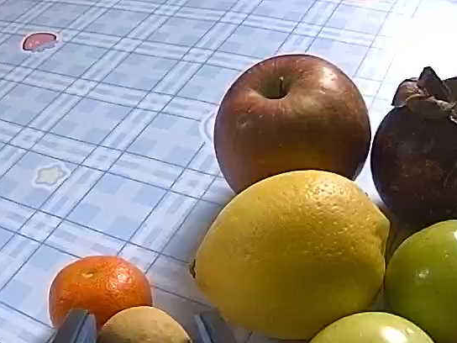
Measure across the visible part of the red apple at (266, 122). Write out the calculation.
Real size ≈ 6.1 cm
Edge pixels: (212, 129), (367, 111)
Apparent size = √((367 - 212)² + (129 - 111)²) = 156 px
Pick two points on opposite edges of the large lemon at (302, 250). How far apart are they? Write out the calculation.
Real size ≈ 6.4 cm
Edge pixels: (206, 298), (381, 212)
Apparent size = √((381 - 206)² + (298 - 212)²) = 195 px
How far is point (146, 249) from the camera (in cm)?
26.1
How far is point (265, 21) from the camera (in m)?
0.392
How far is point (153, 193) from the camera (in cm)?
28.5
